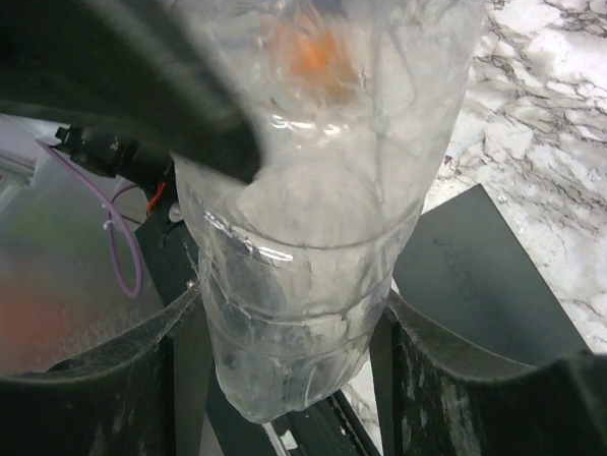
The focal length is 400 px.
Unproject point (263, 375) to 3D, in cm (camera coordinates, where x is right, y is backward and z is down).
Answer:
(-1.3, -12.6, 4.7)

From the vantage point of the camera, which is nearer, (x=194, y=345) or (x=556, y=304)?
(x=194, y=345)

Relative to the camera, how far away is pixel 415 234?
0.337 m

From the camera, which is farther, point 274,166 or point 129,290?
point 129,290

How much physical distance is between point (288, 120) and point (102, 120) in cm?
3.8

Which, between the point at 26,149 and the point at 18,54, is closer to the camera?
the point at 18,54

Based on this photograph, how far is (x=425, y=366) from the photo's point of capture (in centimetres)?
6.8

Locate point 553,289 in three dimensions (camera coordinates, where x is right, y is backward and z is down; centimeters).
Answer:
(19.1, -29.7, 4.7)

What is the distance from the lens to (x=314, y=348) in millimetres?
120

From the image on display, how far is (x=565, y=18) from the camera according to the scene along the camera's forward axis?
13.92 inches

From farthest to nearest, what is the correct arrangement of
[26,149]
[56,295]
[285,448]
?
[26,149]
[56,295]
[285,448]

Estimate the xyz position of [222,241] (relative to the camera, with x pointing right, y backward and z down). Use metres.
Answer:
(-0.021, -0.102, 0.004)

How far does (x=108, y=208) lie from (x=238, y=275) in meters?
0.556

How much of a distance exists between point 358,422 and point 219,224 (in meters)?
0.299

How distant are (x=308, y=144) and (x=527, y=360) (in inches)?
10.37

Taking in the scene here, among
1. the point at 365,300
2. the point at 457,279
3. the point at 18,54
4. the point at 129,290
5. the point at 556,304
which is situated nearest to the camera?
the point at 18,54

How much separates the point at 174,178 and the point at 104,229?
150 mm

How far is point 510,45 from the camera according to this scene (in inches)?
14.61

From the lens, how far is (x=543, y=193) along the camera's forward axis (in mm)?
320

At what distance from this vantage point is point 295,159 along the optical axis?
93 mm

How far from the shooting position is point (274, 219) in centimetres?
9.7

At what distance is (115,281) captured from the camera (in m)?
0.542

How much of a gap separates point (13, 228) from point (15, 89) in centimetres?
79.5
